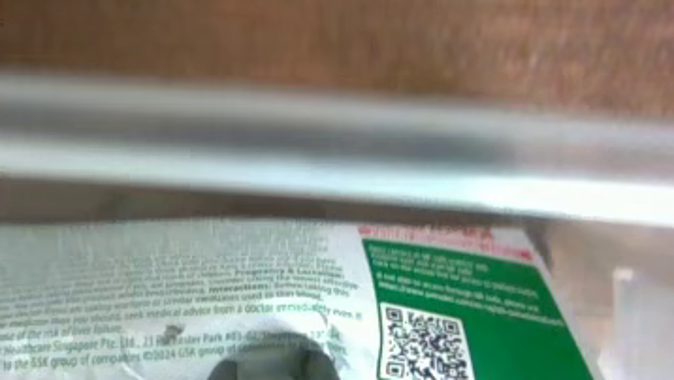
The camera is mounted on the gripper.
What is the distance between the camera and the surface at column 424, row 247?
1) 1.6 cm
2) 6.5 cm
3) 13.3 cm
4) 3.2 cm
3
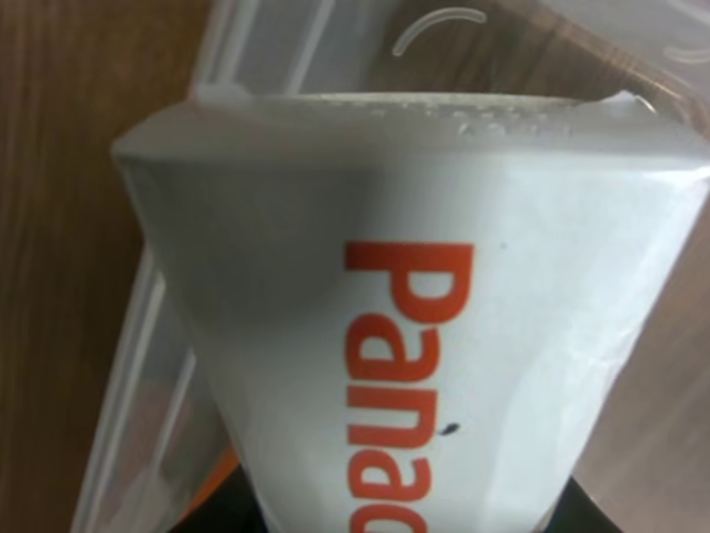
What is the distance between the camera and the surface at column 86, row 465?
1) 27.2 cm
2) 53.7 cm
1
